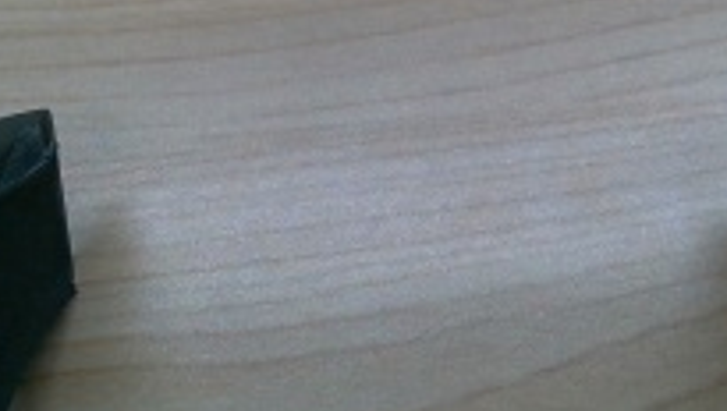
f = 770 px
Is the surface at (296, 72) out past 50 millimeters from the camera? Answer: Yes
Is it the case that the surface at (512, 65) lies farther from the camera than the surface at (15, 302)? Answer: Yes
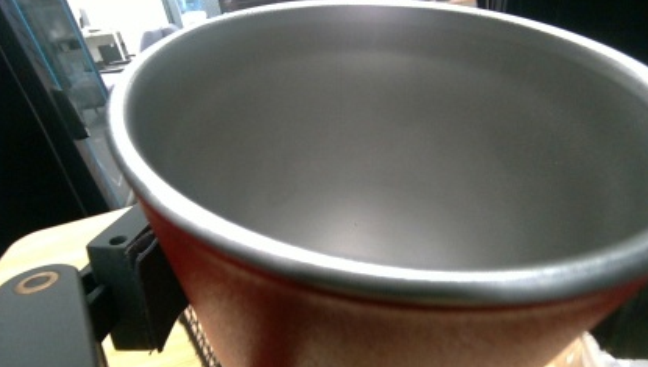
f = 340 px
Is the surface at (46, 113) out past 2000 millimeters from the camera? Answer: No
Is it the case that the surface at (38, 58) lies farther from the camera than the surface at (8, 266)? Answer: Yes
